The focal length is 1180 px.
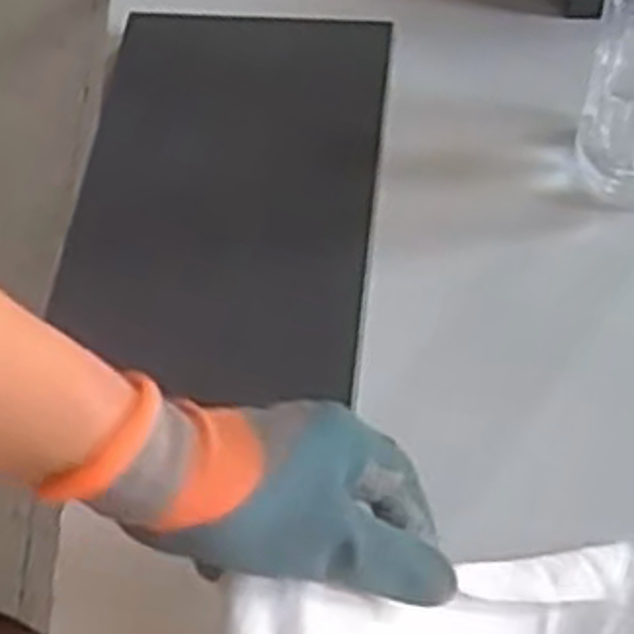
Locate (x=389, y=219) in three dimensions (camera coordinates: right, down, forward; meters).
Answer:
(0.039, -0.052, 0.629)

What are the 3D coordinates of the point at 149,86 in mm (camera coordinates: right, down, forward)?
(-94, -130, 663)

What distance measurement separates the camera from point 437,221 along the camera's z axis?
24.75 inches

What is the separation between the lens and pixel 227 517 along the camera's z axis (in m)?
0.427

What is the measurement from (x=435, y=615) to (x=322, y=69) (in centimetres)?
32.0

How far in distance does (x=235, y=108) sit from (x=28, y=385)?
0.292 m

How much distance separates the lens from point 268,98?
0.650 m

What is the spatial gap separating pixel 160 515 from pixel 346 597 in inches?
3.46

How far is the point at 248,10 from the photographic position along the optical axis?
716 mm

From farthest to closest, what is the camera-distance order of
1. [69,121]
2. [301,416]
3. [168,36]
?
[69,121] > [168,36] > [301,416]

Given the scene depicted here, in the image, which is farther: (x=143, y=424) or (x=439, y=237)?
(x=439, y=237)

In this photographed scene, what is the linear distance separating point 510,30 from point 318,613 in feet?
1.317

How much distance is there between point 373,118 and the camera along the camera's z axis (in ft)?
2.046

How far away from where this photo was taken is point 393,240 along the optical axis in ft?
2.043

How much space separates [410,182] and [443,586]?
0.252 m

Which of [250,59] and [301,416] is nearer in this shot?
[301,416]

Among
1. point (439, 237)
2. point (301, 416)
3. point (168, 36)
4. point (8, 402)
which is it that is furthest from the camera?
point (168, 36)

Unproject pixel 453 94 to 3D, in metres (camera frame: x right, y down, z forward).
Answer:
(0.080, -0.131, 0.684)

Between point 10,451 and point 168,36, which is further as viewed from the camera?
point 168,36

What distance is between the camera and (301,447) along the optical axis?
44.5 cm

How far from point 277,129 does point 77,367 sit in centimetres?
25.4

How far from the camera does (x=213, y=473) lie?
0.421 metres

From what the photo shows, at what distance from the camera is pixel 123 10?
70.1 centimetres
